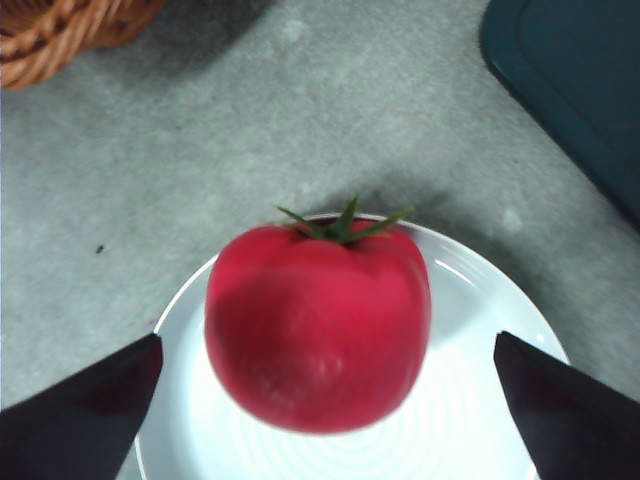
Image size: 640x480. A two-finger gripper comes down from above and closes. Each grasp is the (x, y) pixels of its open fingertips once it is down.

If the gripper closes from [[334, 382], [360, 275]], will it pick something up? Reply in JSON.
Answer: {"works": false, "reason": "too_narrow"}

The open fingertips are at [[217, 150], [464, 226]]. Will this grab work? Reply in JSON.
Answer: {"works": false, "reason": "misses"}

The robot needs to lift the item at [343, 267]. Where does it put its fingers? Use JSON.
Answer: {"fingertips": [[321, 444], [374, 208]]}

